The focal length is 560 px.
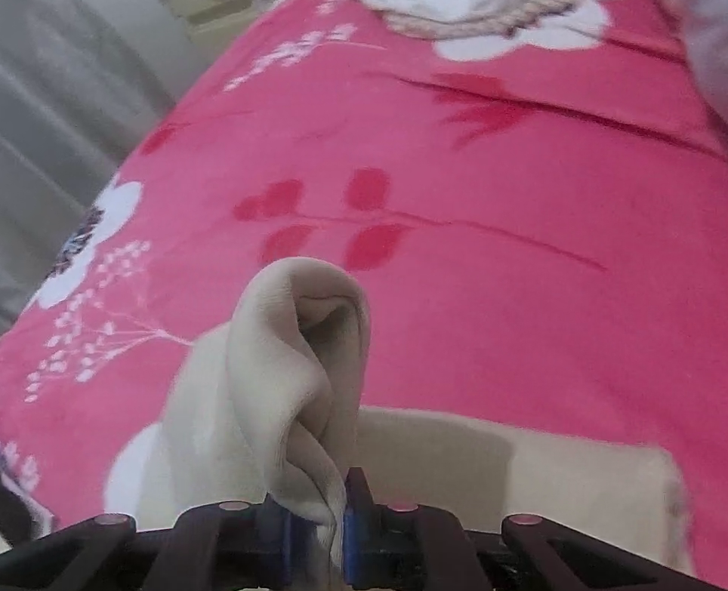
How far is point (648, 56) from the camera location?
0.391m

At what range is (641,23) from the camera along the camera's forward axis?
41.2 centimetres

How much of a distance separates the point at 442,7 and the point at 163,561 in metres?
0.596

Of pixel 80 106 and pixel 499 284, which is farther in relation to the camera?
pixel 80 106

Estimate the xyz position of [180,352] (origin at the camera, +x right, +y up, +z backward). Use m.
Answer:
(-0.152, -0.047, -0.451)

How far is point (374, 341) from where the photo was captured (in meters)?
0.364

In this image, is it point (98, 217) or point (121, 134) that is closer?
point (98, 217)

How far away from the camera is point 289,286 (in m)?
0.140

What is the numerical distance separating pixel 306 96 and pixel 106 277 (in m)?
0.299

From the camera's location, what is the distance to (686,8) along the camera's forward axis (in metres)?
0.262

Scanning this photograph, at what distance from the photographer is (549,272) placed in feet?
1.085

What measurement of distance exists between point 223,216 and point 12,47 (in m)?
1.189

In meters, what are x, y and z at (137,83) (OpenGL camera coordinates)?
(-0.664, 0.654, -1.524)

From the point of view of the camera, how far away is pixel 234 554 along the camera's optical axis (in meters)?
0.089

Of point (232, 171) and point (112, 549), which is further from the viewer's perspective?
point (232, 171)

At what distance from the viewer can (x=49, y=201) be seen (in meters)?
1.409

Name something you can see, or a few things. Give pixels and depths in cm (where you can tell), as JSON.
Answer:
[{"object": "garment", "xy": [300, 357]}, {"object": "bedspread", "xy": [473, 191], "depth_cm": 40.2}]

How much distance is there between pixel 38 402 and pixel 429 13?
1.914 feet
